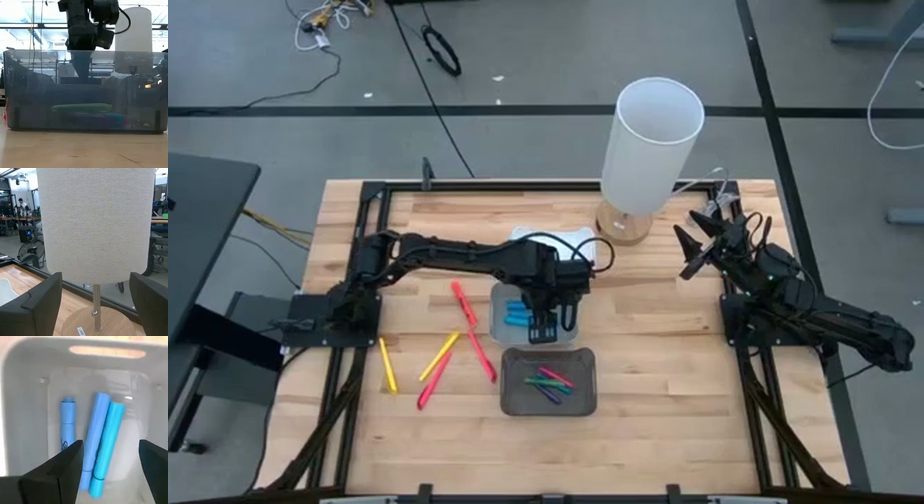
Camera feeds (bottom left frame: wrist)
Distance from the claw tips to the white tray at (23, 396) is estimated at 0.082 metres.
